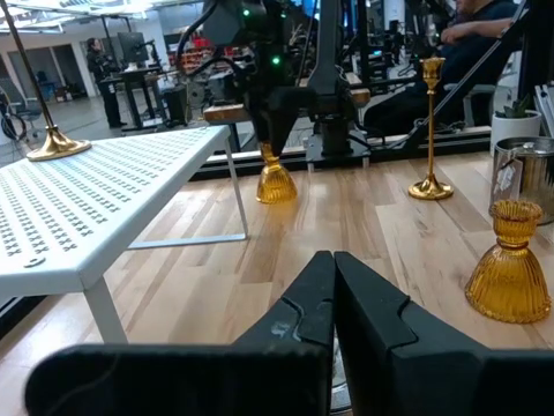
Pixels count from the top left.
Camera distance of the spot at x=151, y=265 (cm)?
51.4 centimetres.
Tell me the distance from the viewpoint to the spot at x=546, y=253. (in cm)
38.8 centimetres.
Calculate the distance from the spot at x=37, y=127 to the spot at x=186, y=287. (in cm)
490.6 centimetres.
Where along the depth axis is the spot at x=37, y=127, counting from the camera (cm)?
445.9 centimetres.
